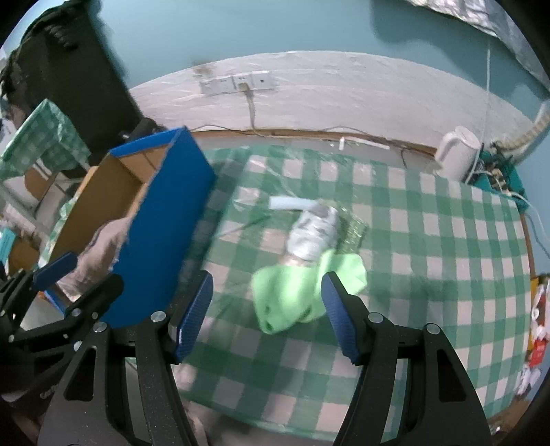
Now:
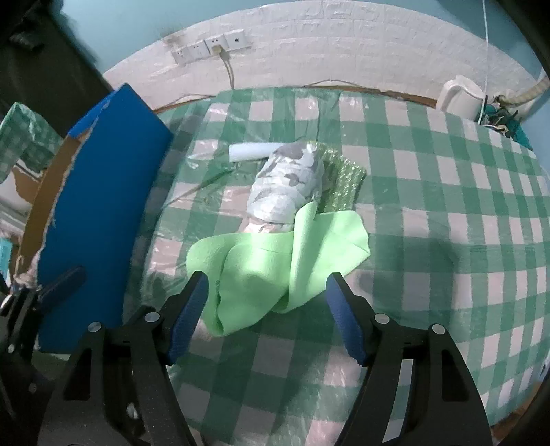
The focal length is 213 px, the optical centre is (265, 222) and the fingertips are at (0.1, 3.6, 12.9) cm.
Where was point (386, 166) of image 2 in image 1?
[384, 222]
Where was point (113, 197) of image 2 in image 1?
[171, 225]
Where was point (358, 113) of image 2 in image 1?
[366, 178]
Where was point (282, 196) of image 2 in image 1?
[314, 243]
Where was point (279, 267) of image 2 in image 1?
[307, 290]
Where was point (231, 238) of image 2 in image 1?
[278, 269]
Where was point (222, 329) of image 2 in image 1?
[271, 329]
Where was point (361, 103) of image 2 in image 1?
[370, 170]
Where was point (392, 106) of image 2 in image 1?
[393, 172]
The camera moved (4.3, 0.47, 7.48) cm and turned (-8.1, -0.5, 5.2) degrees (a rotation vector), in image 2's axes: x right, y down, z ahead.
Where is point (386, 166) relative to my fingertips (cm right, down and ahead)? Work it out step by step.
In image 1: (384, 222)
Lens distortion: too large to triangulate
Estimated depth ≈ 19.4 cm
Right of the camera ≈ 12.9 cm
Down from the camera ≈ -5.9 cm
From the fingertips = (right, down, depth) - fingertips = (12.9, -5.9, 19.4) - (0.1, 3.6, 12.9) = (12.8, -9.5, 6.5) cm
Between the fingers? no
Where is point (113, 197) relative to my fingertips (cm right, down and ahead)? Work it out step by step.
In image 1: (171, 225)
Lens distortion: too large to triangulate
Estimated depth ≈ 18.6 cm
Right of the camera ≈ -16.3 cm
Down from the camera ≈ -2.7 cm
From the fingertips = (right, down, depth) - fingertips = (-16.3, -2.7, 18.6) - (0.1, 3.6, 12.9) = (-16.4, -6.3, 5.7) cm
Between the fingers? no
